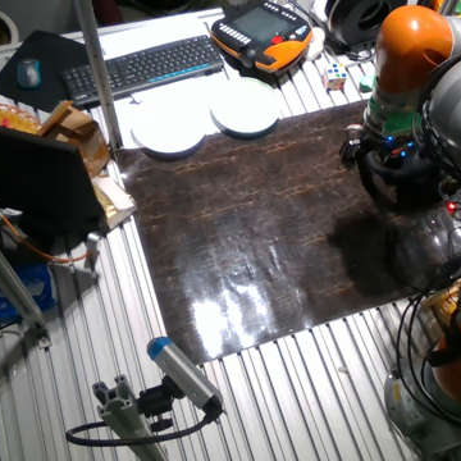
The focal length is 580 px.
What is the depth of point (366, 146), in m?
1.25
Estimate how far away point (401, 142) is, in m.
1.28
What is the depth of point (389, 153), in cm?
131.4
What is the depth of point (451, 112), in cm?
85.6
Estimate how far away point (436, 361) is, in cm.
98.3
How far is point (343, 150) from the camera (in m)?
1.27
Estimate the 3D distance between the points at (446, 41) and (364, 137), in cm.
30.8
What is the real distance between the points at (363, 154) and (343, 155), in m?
0.04
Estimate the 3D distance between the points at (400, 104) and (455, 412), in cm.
56.0
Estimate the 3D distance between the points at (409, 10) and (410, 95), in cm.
15.1
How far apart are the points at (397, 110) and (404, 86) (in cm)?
8.3
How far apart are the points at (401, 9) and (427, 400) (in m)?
0.74
